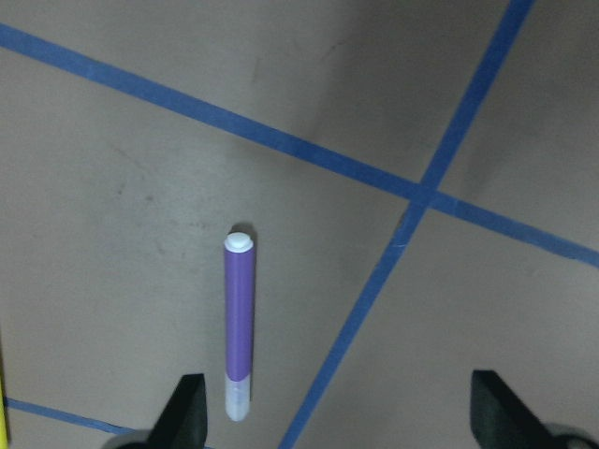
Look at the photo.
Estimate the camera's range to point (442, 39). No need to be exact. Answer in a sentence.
From where the picture was taken, point (442, 39) is about 19cm away.
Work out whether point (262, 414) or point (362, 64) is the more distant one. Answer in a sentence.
Checking point (262, 414) against point (362, 64), the farther from the camera turns out to be point (262, 414).
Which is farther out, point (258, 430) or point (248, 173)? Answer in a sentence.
Measured from the camera, the farther of point (258, 430) and point (248, 173) is point (258, 430).
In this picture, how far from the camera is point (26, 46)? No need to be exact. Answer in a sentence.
The depth of point (26, 46) is 19cm.
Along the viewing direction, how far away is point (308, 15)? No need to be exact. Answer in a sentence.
Point (308, 15) has a depth from the camera of 19cm.
